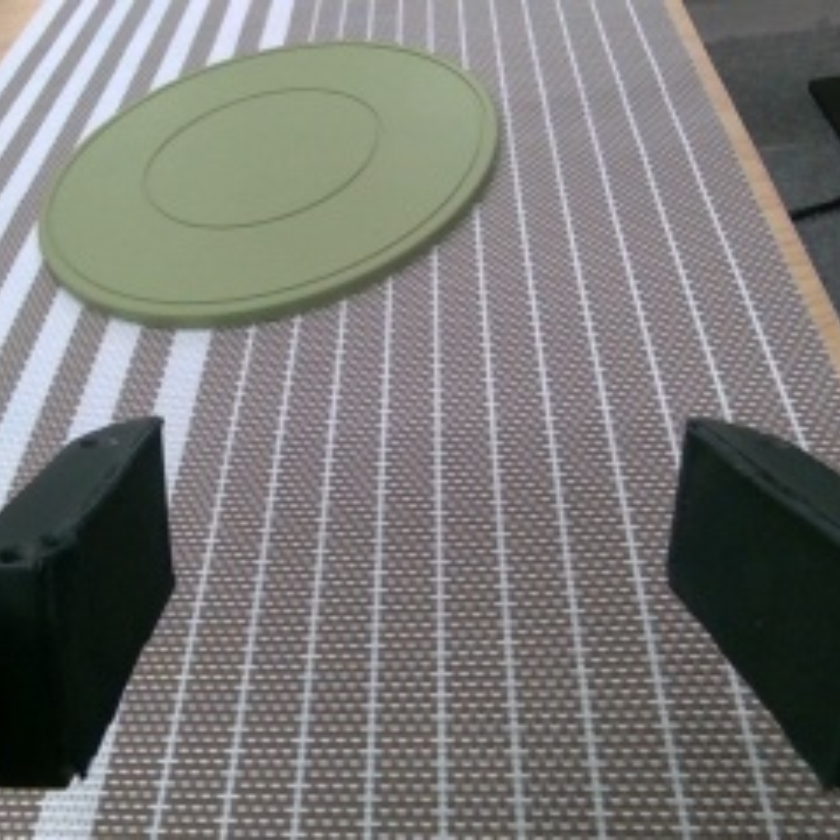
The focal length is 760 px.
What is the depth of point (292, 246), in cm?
22.7
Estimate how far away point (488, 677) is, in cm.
14.1
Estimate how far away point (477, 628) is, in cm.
14.8
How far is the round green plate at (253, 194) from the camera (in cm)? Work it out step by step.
True size ≈ 15.5 cm
Opposite edges: (45, 259), (490, 111)
Apparent size = √((490 − 45)² + (259 − 111)²) = 469 px
Distance from the camera = focal length × true size ÷ apparent size = 760 × 15.5 ÷ 469 = 25.1 cm
